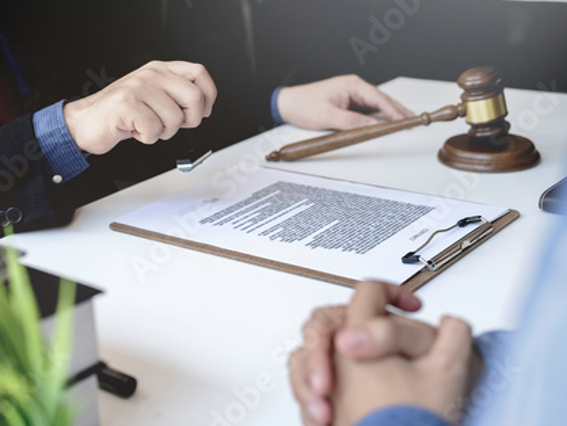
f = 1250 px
(1) Camera-to-contract document range, in meters?
Solution: 0.988
(2) Which object lies further away from the lens, the wooden clipboard at (309, 272) or the round wooden sound block?
Solution: round wooden sound block
(3) Out of the wooden clipboard at (309, 272) and the round wooden sound block, which has the greater longest dimension?
Solution: wooden clipboard
(4) I'm curious how long the contract document is. Answer in meters.
Solution: 0.306
